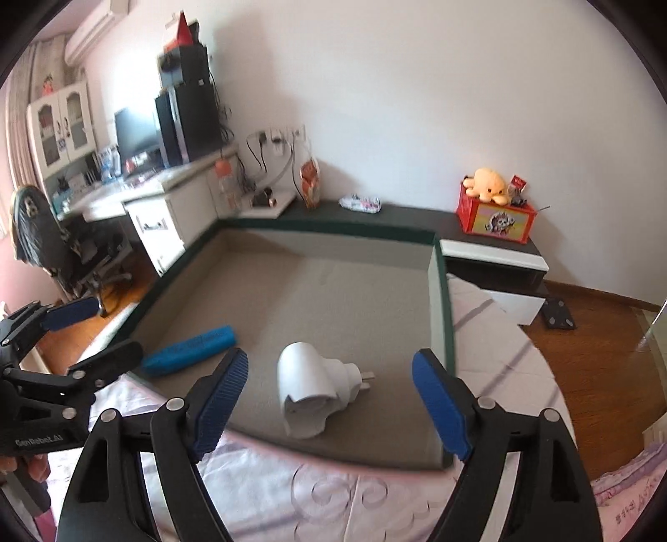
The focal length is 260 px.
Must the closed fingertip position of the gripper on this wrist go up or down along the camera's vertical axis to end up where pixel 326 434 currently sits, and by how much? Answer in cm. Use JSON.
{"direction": "down", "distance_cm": 7.1}

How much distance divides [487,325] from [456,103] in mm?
1058

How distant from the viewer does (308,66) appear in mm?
818

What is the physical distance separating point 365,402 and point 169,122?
3.893ft

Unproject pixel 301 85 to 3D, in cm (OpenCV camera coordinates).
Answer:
(-11.9, -89.3, 88.6)

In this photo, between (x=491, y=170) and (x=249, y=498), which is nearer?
(x=249, y=498)

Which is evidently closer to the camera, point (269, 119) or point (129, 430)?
point (129, 430)

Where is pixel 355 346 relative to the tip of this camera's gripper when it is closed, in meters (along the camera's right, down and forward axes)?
(0.023, 0.017, 0.095)

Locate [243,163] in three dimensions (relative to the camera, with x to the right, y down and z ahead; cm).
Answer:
(-44.1, -63.6, 118.2)

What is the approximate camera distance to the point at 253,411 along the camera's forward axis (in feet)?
0.593

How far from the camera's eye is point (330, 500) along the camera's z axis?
0.129m

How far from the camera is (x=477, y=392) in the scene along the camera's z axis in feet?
0.577

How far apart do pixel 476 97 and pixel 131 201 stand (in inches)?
60.86

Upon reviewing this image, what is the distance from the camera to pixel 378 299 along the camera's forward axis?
266 mm

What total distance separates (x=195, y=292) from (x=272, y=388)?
164 mm

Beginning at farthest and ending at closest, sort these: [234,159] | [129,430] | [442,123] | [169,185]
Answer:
[234,159] > [442,123] > [169,185] > [129,430]

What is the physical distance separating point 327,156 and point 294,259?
0.966m

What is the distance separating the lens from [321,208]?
1.157 m

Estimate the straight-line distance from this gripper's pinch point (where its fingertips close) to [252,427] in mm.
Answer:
102

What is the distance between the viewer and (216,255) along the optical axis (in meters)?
0.322

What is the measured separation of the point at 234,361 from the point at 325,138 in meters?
1.179

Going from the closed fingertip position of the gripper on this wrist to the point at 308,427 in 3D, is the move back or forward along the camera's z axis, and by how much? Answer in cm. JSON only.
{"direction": "forward", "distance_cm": 2.8}

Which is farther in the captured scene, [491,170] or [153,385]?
[491,170]

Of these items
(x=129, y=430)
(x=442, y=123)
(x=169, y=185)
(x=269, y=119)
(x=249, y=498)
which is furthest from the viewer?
(x=269, y=119)

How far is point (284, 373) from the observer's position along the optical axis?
0.158 m

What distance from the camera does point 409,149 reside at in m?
0.986

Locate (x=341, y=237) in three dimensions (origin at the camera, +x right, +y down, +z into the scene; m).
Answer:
(0.015, -0.056, 0.295)
